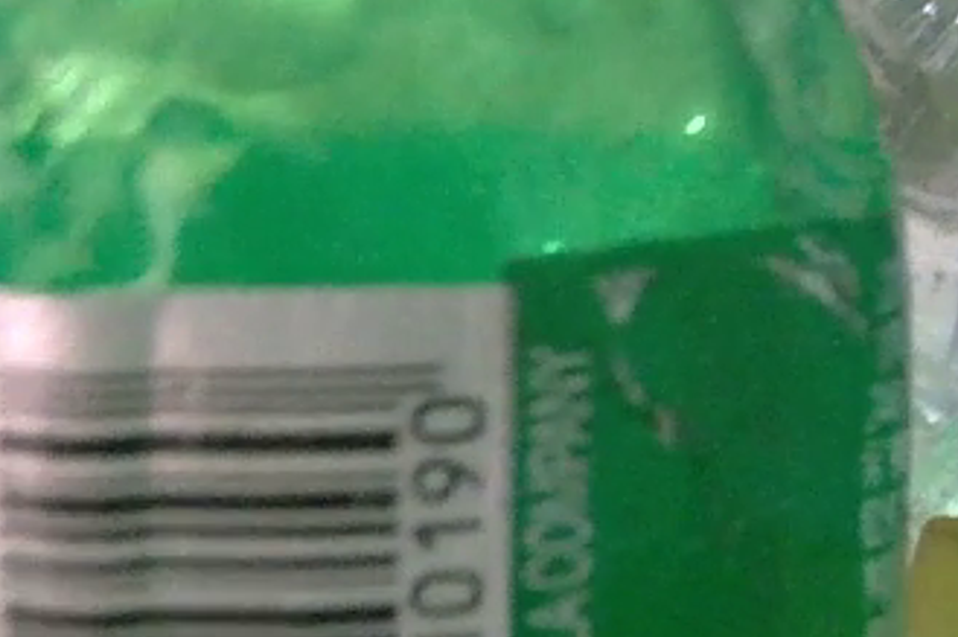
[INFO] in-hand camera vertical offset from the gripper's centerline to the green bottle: Up: 4 cm.
